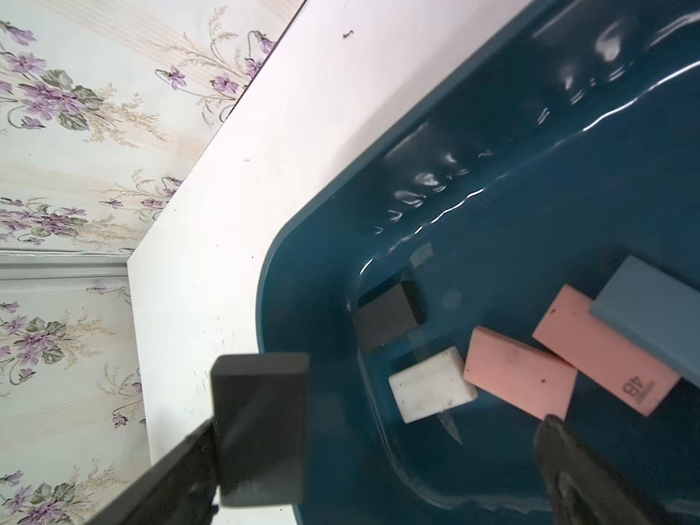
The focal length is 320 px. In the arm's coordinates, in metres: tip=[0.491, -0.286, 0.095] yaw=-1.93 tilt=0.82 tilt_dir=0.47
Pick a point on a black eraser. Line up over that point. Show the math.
Black eraser: pixel (261, 385)
Spot straight below the gripper: (475, 374)
Gap right in the picture ≈ -0.013 m
Gap up in the picture ≈ 0.020 m (as if seen from straight overhead; perspective puts the point's pixel below the landing spot)
Picture right, in the arm's axes = (cos(yaw), sin(yaw)) = (cos(-1.93), sin(-1.93)) = (-0.352, -0.936)
Picture up, in the arm's axes = (-sin(yaw), cos(yaw)) = (0.936, -0.352)
Move = gap right · picture right + gap up · picture up = -0.013 · (-0.352, -0.936) + 0.020 · (0.936, -0.352) = (0.023, 0.005) m
Target = tip + move = (0.491, -0.286) + (0.023, 0.005) = (0.514, -0.281) m
Distance to move = √(0.023² + 0.005²) = 0.024 m
Lined up before moving (within 0.02 m)? 0.024 ≥ 0.02, so no
